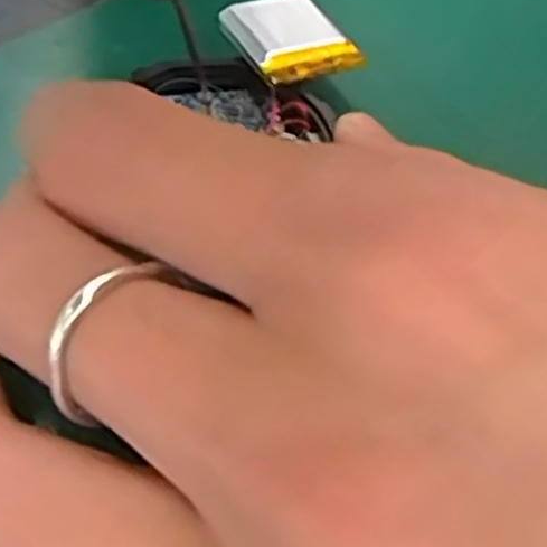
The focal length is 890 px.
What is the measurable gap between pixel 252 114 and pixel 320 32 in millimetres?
22

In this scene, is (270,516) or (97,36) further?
(97,36)

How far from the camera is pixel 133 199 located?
10.1 centimetres

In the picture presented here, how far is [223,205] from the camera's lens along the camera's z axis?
0.091 meters

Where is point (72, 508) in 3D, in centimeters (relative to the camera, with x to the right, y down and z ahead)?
(-2.0, 2.3, 9.3)

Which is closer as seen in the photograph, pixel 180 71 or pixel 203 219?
pixel 203 219

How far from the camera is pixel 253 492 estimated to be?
8.2cm

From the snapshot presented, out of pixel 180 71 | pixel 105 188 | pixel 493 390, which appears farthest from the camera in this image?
pixel 180 71

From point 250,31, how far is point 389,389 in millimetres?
105

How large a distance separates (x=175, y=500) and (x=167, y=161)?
1.41 inches

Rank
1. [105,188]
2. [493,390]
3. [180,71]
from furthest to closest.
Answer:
[180,71] > [105,188] > [493,390]

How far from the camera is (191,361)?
9.0 cm

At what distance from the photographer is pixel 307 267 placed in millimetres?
82

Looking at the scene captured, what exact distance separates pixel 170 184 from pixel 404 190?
0.027m

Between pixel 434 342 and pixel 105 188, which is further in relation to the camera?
pixel 105 188

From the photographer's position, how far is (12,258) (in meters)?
0.103

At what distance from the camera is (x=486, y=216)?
81mm

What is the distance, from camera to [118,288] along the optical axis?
0.316 ft

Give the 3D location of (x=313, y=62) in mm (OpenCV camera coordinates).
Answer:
(8, -40, 169)

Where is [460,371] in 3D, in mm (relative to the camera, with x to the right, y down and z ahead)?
(16, 9, 78)

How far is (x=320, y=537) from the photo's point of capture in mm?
78
